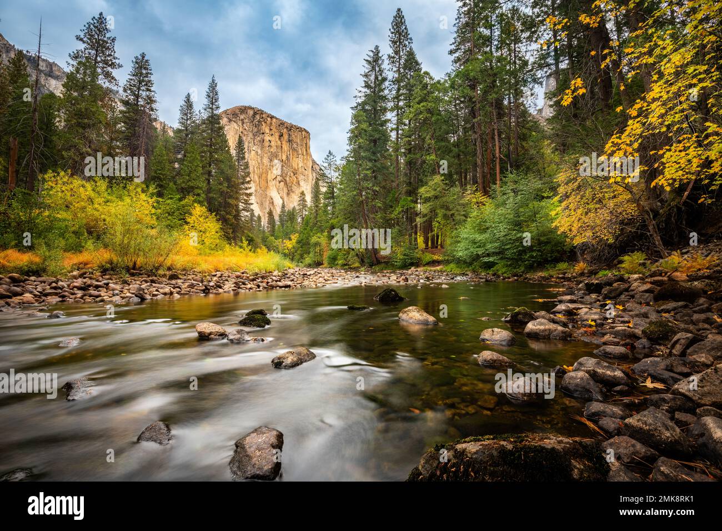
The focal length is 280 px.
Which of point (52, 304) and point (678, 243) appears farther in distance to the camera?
point (678, 243)

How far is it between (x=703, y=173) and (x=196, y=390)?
10485 mm

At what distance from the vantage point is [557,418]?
2398 millimetres

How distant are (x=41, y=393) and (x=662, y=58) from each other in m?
12.1

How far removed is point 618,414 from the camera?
7.46ft

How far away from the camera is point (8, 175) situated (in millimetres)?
20672

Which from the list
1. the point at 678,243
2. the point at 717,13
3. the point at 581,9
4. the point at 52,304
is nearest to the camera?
the point at 717,13

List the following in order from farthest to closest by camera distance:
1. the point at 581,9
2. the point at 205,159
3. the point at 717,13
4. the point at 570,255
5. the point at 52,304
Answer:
the point at 205,159
the point at 570,255
the point at 581,9
the point at 52,304
the point at 717,13

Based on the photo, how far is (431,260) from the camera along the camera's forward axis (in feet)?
82.0

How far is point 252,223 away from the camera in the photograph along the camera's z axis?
215 ft

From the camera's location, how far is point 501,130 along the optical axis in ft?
76.0

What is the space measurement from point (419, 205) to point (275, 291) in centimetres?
1767

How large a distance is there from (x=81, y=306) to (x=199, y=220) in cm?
1547

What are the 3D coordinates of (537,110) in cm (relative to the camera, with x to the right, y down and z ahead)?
(1597, -1401, 2536)

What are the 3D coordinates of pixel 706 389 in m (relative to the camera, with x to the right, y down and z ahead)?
(2.86, 1.03, 2.31)

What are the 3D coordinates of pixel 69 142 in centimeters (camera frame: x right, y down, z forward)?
(-2165, -914, 2081)

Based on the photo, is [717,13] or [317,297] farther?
[317,297]

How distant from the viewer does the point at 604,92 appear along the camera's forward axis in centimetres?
1201

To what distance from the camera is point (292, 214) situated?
6625 centimetres

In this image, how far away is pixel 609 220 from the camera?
8953 mm

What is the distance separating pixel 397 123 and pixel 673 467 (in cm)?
3121

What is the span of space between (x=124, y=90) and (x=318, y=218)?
2661cm

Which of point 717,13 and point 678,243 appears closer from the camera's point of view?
point 717,13
